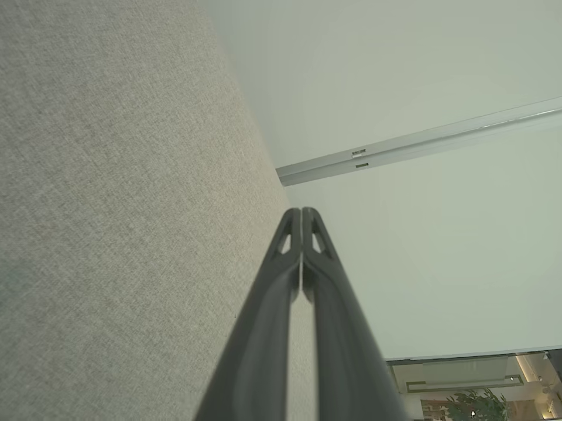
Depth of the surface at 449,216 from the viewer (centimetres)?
Approximately 81.0cm

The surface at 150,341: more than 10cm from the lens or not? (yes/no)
Yes

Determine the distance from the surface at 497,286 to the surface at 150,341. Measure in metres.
Approximately 1.121m

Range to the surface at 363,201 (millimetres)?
Approximately 832mm

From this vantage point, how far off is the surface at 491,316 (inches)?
Approximately 39.7in

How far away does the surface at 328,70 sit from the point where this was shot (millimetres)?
Approximately 641mm

